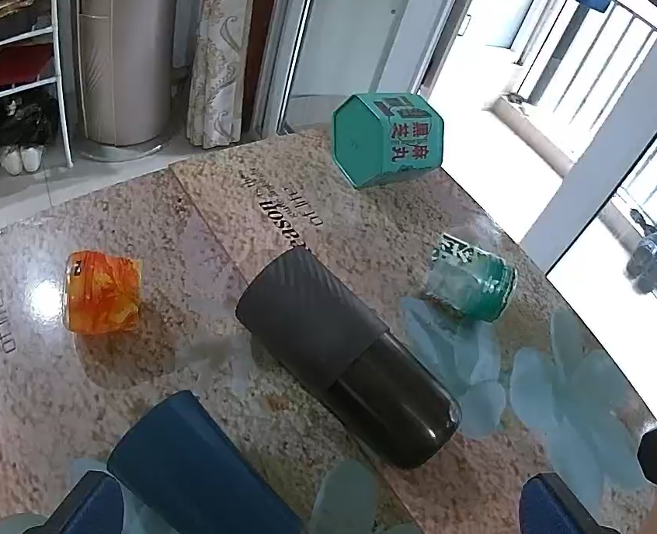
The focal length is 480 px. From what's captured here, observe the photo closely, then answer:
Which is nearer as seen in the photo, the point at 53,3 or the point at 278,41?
the point at 53,3

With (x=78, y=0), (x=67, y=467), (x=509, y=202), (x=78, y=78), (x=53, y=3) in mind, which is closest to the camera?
(x=67, y=467)

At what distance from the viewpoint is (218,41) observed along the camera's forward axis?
140.1 cm

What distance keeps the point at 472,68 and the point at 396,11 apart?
723 mm

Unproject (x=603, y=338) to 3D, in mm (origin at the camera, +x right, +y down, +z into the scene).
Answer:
(1078, 243, 1637)

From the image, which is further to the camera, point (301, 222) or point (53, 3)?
point (53, 3)

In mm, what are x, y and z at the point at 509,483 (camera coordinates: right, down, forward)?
(156, 180, 355)

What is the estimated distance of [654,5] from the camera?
1690mm

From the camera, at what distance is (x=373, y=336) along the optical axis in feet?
1.075

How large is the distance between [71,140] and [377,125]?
1475 mm

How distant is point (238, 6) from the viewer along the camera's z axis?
1.335 meters

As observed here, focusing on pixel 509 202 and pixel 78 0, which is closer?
pixel 78 0

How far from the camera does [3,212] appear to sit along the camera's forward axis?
1.339m

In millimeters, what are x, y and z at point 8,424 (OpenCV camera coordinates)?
(-245, 110, 289)

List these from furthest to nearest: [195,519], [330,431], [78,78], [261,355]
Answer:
[78,78]
[261,355]
[330,431]
[195,519]

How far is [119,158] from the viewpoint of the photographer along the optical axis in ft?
5.253

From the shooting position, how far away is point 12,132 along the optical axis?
4.458ft

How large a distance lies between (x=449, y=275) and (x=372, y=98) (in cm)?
21.5

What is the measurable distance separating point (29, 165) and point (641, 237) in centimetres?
266.7

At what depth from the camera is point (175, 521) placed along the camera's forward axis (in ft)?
0.790

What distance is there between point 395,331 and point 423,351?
31 millimetres

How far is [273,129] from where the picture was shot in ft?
5.593

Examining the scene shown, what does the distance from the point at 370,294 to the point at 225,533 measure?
0.265 meters
